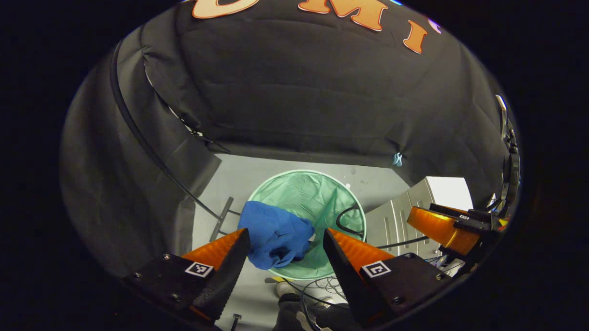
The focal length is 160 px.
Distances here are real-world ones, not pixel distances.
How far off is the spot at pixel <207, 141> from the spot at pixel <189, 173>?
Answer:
26.0 centimetres
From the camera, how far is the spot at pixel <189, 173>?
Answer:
78.4 centimetres
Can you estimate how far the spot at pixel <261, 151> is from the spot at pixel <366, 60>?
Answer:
87.7 centimetres
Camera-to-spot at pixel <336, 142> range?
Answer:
95.3 centimetres
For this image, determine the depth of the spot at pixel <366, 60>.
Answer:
47.1 centimetres
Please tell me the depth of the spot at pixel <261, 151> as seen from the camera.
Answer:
101.4 centimetres
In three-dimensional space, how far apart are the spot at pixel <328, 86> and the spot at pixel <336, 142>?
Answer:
43.3 centimetres
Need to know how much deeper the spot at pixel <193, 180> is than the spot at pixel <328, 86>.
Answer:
21.1 centimetres
